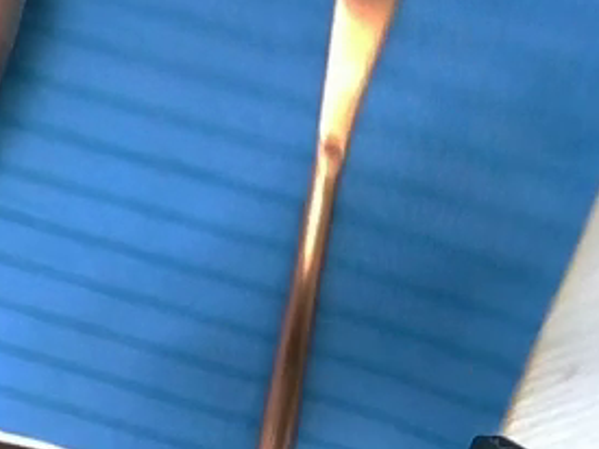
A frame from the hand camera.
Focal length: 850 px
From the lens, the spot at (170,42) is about 21.1 centimeters away.
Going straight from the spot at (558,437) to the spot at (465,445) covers 2.5 centimeters.
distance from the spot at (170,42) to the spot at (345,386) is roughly 9.5 centimeters
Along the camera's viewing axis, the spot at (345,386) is 21.6 centimeters out.
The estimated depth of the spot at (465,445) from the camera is 21.4 centimeters.
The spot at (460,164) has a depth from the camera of 20.8 centimeters.
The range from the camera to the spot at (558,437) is 21.7 centimeters.
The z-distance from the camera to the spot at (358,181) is 21.1 centimeters.
